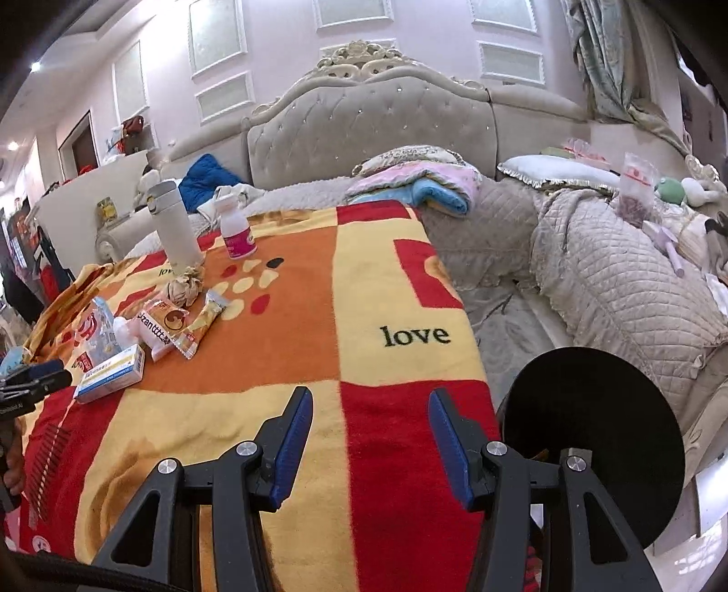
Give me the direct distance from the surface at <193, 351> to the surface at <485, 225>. 1013 millimetres
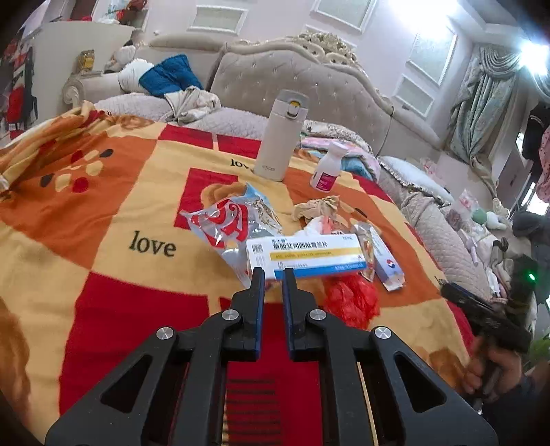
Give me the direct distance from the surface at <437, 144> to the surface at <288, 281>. 2397 millimetres
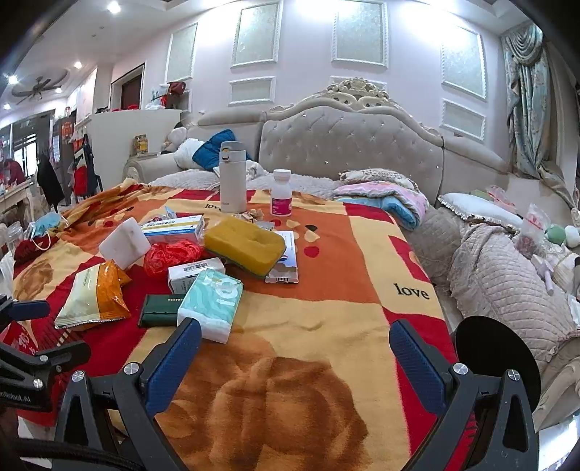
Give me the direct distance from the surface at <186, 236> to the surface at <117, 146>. 1791 millimetres
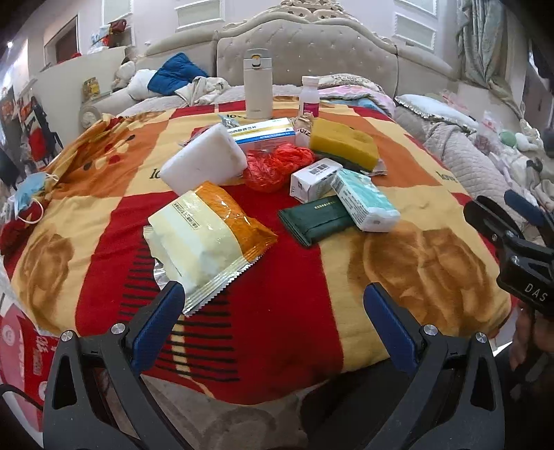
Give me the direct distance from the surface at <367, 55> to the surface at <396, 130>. 1321 millimetres
